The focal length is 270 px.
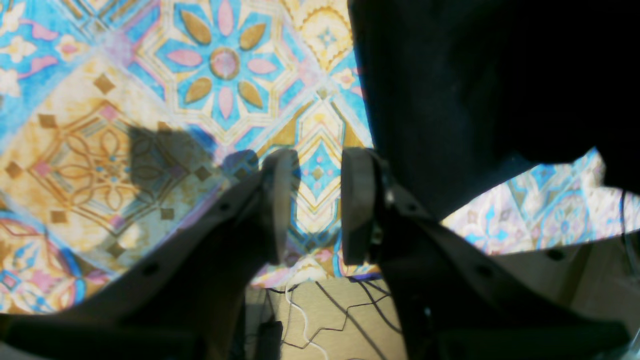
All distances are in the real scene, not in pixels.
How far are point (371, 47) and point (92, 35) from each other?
6.12 inches

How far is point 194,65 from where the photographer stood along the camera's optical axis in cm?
15.1

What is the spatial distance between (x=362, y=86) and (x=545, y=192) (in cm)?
23.4

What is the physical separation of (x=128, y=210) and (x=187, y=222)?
32 mm

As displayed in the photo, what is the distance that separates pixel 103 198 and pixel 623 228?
531 mm

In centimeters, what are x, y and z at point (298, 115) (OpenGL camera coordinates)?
(-1.7, 4.3, -17.7)

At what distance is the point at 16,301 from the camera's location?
15.1 centimetres

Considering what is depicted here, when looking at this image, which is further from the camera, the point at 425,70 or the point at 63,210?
the point at 425,70

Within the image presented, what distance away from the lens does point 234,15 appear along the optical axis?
15.1 centimetres

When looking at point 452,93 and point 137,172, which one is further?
point 452,93

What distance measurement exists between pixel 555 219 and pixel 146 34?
394mm

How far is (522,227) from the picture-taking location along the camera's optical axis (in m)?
0.280

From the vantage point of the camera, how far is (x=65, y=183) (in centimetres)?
14.4

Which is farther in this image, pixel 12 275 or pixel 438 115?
pixel 438 115

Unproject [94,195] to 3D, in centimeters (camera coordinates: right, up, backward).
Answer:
(-12.9, -0.7, -15.0)

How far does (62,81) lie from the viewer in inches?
5.25

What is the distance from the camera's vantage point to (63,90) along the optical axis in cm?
13.4

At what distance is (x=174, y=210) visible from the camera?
6.56 inches

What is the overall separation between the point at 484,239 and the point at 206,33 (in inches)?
11.27

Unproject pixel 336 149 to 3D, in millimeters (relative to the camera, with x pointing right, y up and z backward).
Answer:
(8, 23, -191)

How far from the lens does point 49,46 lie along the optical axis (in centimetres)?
12.9
